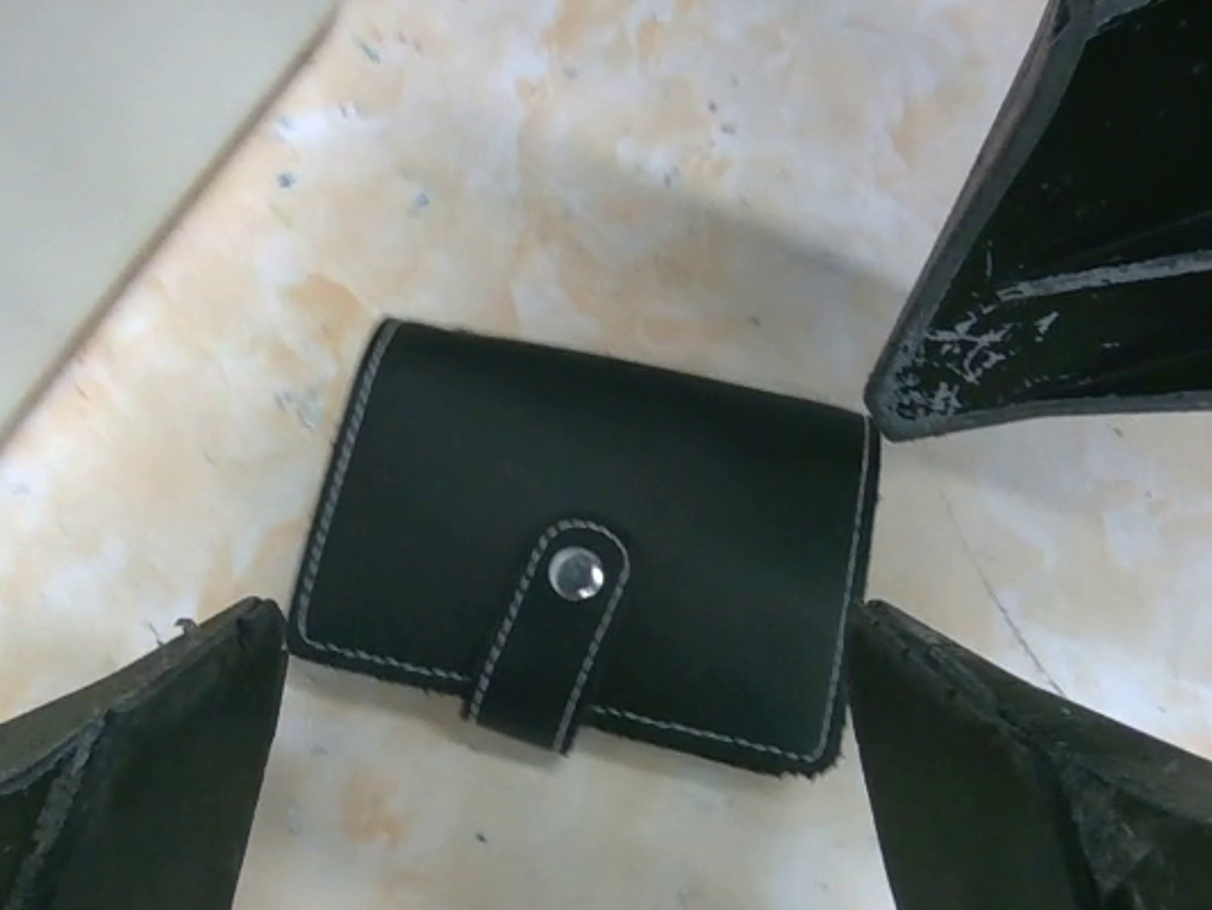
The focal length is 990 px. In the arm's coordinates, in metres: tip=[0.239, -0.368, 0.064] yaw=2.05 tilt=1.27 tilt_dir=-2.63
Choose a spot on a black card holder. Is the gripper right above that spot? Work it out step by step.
Black card holder: at (594, 528)
Spot straight below the gripper: (571, 671)
Gap right in the picture: about 0.004 m
Gap up in the picture: about 0.026 m
Picture right, in the arm's axes = (cos(yaw), sin(yaw)) = (cos(2.05), sin(2.05)) = (-0.461, 0.887)
Picture up, in the arm's axes = (-sin(yaw), cos(yaw)) = (-0.887, -0.461)
Move = gap right * picture right + gap up * picture up = 0.004 * (-0.461, 0.887) + 0.026 * (-0.887, -0.461) = (-0.025, -0.008) m
Target = tip + move = (0.239, -0.368) + (-0.025, -0.008) = (0.214, -0.376) m
Length of the move = sqrt((-0.025)^2 + (-0.008)^2) = 0.026 m
Lined up (within 0.02 m)? 0.026 >= 0.02, so no
